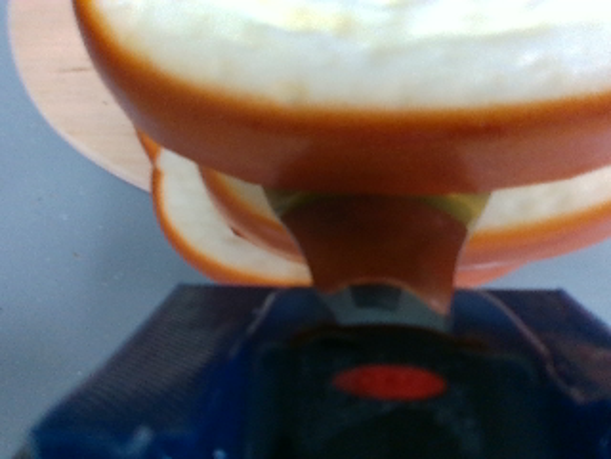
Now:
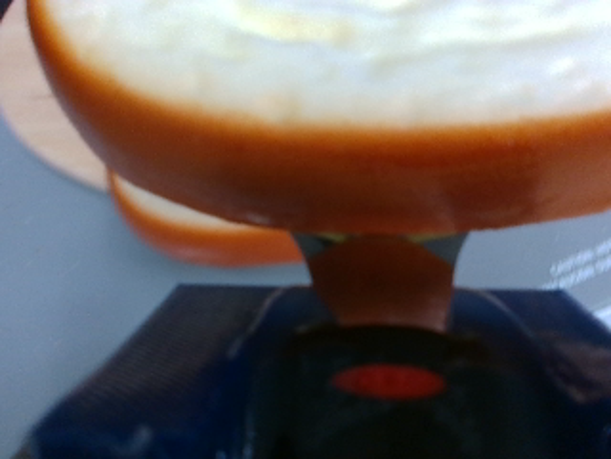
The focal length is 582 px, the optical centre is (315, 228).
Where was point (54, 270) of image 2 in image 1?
[94, 278]
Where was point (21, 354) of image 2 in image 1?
[64, 374]
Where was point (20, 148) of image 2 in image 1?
[48, 126]
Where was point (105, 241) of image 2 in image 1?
[150, 247]
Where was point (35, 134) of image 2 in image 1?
[64, 121]
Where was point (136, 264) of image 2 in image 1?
[185, 276]
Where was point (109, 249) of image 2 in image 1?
[155, 256]
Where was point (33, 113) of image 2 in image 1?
[61, 94]
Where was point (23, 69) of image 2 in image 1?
[46, 34]
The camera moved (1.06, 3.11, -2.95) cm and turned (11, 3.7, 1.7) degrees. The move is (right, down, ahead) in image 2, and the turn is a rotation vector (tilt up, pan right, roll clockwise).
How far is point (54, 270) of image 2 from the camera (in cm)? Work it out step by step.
Same point in image 1: (94, 278)
Lens distortion: small
With the camera's turn undone = (94, 278) rotated by (-11, -3.7, -1.7) degrees = (44, 405)
Disparity in y = 405 − 270 = 135 px
Pixels from centre = 405 − 228 = 177 px
Depth = (focal length × move down − pixels from centre × move ahead) ÷ disparity = (582 × 3.11 − 177 × (-2.95)) ÷ 135 = (1810.02 − (-522.15)) ÷ 135 = 2332.17 ÷ 135 = 17.3 cm
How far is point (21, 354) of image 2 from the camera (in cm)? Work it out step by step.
Same point in image 1: (64, 374)
Lens distortion: small
With the camera's turn undone = (64, 374) rotated by (-11, -3.7, -1.7) degrees = (4, 517)
Disparity in y = 517 − 354 = 163 px
Pixels from centre = 517 − 228 = 289 px
Depth = (focal length × move down − pixels from centre × move ahead) ÷ disparity = (582 × 3.11 − 289 × (-2.95)) ÷ 163 = (1810.02 − (-852.55)) ÷ 163 = 2662.57 ÷ 163 = 16.3 cm
